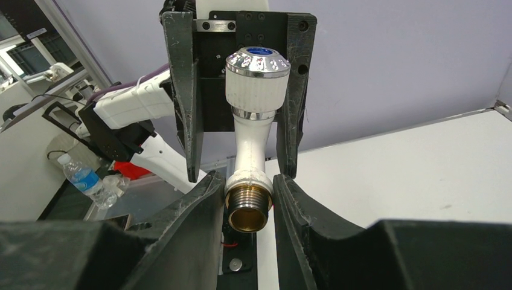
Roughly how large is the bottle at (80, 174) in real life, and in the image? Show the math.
Physical size: about 22.7 cm
Opposite edges: (61, 155), (111, 205)
Size in pixels = sqrt((111 - 61)^2 + (205 - 155)^2) = 71 px
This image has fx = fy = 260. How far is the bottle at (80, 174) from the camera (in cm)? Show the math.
Depth = focal length * physical size / size in pixels = 260 * 22.7 / 71 = 83.1 cm
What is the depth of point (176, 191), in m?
0.852
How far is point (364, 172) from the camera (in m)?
0.694
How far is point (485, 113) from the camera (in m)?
0.725
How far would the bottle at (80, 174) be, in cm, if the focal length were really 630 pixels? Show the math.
Depth = focal length * physical size / size in pixels = 630 * 22.7 / 71 = 201.4 cm
